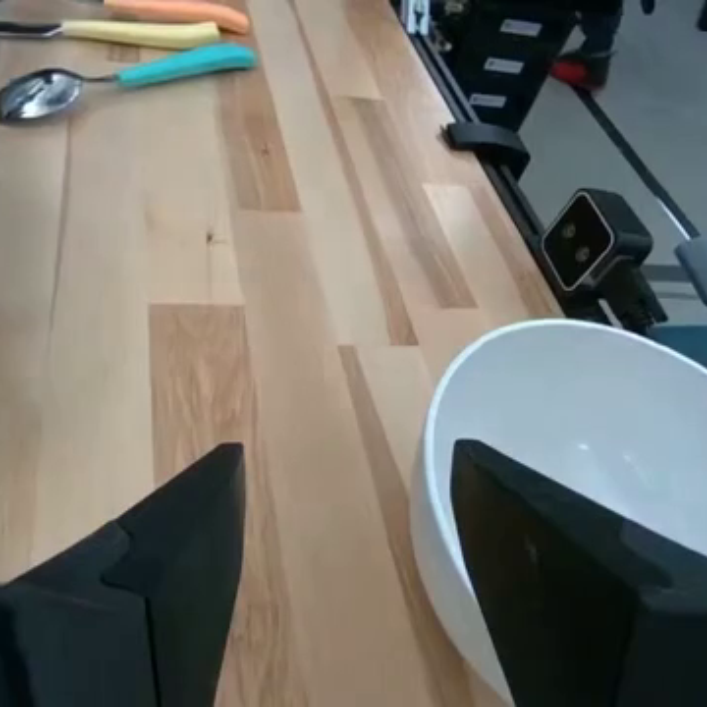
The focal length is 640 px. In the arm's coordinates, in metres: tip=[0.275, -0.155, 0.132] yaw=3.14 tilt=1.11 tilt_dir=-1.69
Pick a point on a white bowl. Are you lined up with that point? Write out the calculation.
White bowl: at (627, 493)
Where the gripper would land, going straight down: (231, 698)
Gap right in the picture ≈ 0.151 m
Gap up in the picture ≈ 0.075 m
Picture right, in the arm's axes = (cos(yaw), sin(yaw)) = (cos(3.14), sin(3.14)) = (-1.000, 0.002)
Picture up, in the arm's axes = (-sin(yaw), cos(yaw)) = (-0.002, -1.000)
Move = gap right × picture right + gap up × picture up = 0.151 × (-1.000, 0.002) + 0.075 × (-0.002, -1.000) = (-0.151, -0.075) m
New position = tip + move = (0.275, -0.155) + (-0.151, -0.075) = (0.124, -0.230) m
Length of the move = √((-0.151)² + (-0.075)²) = 0.169 m
Lined up (within 0.02 m)? 0.169 ≥ 0.02, so no
